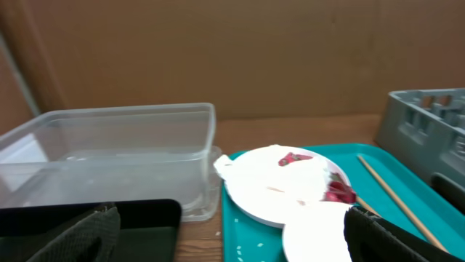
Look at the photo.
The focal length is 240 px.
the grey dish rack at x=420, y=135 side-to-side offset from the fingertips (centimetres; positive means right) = 30.6
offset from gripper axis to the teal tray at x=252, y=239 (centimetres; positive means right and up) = 2.5, -17.7
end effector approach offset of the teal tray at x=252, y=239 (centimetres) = 13.4
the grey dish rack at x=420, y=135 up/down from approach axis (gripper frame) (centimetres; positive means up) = -10.1
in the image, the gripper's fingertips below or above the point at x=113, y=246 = above
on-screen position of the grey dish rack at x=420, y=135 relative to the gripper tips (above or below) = above
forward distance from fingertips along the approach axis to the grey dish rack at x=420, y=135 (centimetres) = 27.1
